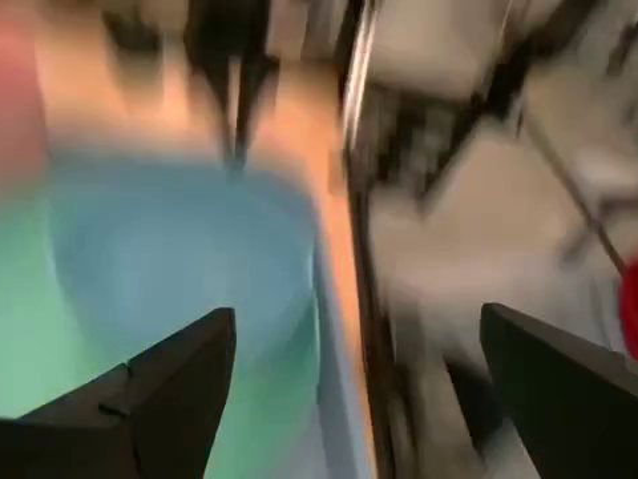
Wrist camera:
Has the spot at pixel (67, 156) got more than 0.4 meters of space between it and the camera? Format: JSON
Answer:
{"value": false}
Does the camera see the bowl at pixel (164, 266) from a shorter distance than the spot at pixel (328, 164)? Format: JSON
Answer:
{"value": true}
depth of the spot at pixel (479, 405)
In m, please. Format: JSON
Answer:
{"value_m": 0.30}
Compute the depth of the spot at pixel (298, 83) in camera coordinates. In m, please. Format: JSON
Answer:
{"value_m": 0.50}
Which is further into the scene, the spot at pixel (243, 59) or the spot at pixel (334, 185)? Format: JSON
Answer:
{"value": "spot at pixel (334, 185)"}
